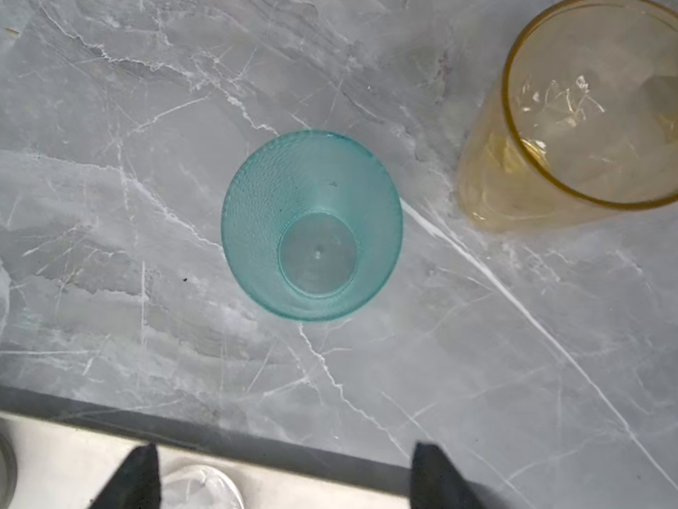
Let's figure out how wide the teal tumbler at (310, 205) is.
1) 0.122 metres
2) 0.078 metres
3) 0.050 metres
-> 2
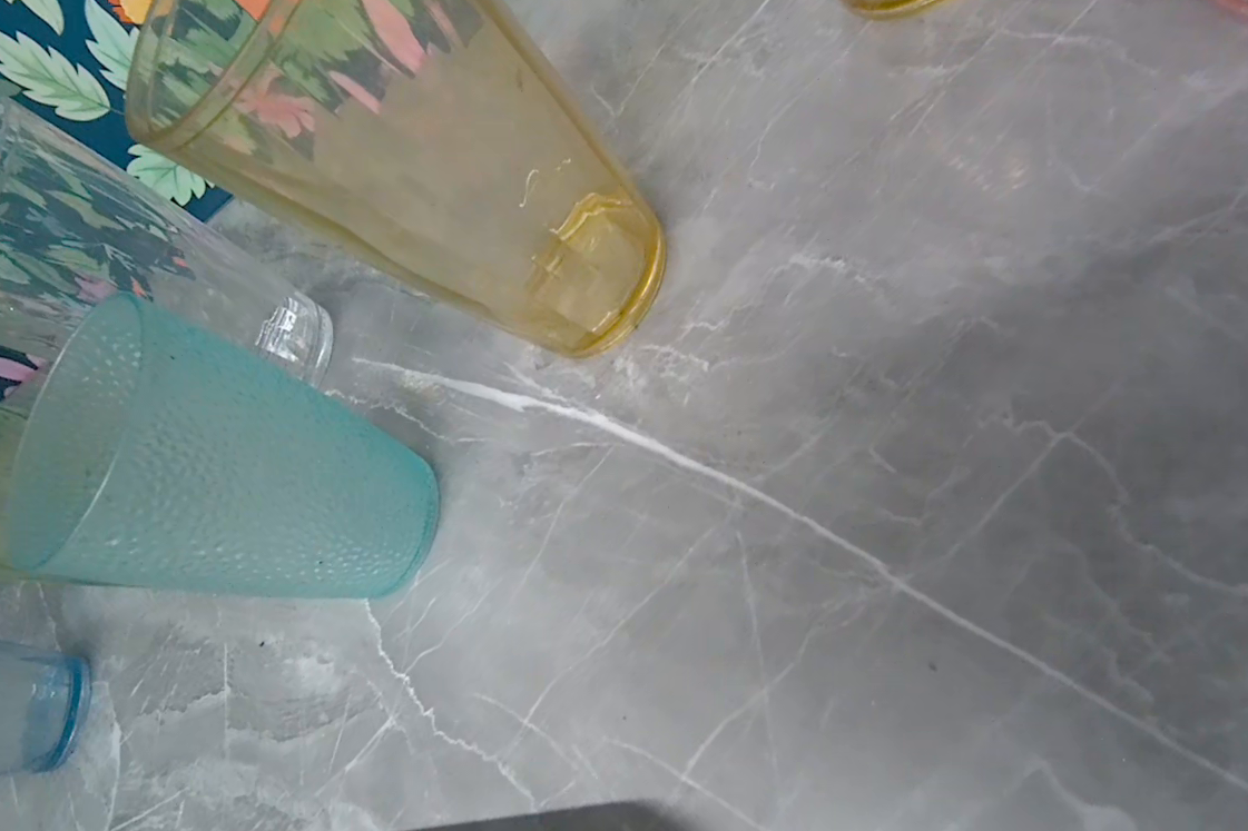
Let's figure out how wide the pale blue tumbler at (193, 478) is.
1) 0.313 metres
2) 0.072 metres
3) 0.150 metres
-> 2
